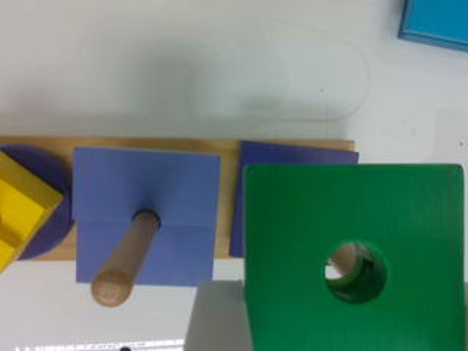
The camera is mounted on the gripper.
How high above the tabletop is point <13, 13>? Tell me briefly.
Relative to the tabletop, the height of point <13, 13> is 0 mm.
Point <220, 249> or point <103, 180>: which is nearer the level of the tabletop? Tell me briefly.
The one that's lower is point <220, 249>.
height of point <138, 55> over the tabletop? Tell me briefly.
Measured up from the tabletop, point <138, 55> is at 0 mm.
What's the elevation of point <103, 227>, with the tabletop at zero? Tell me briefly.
Measured up from the tabletop, point <103, 227> is at 82 mm.
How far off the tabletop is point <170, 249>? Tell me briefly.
Relative to the tabletop, the height of point <170, 249> is 78 mm.
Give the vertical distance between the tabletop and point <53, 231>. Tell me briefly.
Relative to the tabletop, the height of point <53, 231> is 34 mm.
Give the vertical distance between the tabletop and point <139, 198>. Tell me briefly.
Point <139, 198> is 88 mm above the tabletop.
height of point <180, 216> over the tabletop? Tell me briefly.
Point <180, 216> is 86 mm above the tabletop.
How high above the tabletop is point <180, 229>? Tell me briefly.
Point <180, 229> is 80 mm above the tabletop.
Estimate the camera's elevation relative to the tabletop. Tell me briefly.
The lens's height over the tabletop is 325 mm.
